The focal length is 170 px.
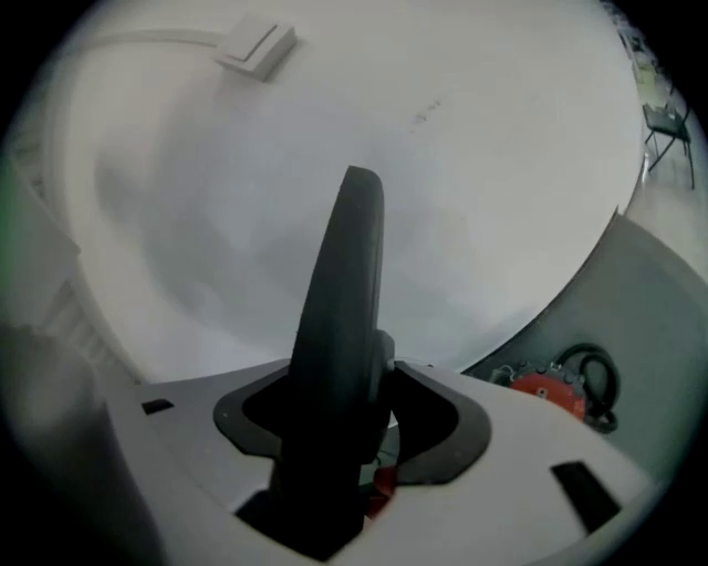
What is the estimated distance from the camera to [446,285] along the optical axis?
38.5 cm

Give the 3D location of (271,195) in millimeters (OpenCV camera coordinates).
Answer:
(-135, -141, 240)

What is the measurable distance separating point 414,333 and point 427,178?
16.54 inches

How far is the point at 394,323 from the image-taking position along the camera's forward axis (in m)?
0.45

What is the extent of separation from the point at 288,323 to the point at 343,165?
384 millimetres

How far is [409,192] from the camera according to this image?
0.837ft

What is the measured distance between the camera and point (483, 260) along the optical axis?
0.35 m

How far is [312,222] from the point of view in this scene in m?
0.28

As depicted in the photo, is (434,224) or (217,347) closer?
(434,224)

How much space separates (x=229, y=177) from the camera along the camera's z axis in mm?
211

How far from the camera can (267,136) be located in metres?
0.19

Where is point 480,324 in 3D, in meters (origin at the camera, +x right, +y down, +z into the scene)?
(0.470, 0.163, 0.522)

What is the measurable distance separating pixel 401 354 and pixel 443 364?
0.30 meters

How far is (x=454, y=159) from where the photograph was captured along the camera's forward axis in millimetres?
221

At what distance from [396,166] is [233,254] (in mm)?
341

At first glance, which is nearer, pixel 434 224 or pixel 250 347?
pixel 434 224

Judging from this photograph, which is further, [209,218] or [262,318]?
[262,318]

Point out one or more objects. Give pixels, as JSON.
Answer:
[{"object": "black nozzle", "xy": [345, 311]}]
